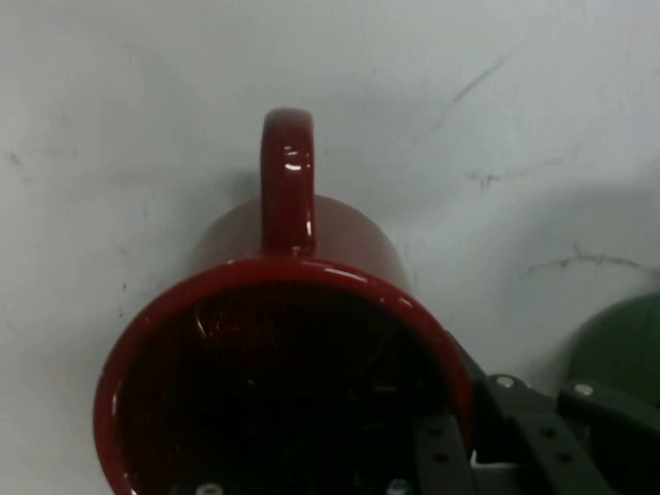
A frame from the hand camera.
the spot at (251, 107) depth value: 0.251 meters
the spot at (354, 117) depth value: 0.251 meters
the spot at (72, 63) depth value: 0.246 meters
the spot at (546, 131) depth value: 0.249 meters
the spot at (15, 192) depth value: 0.260 meters
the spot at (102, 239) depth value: 0.268 meters
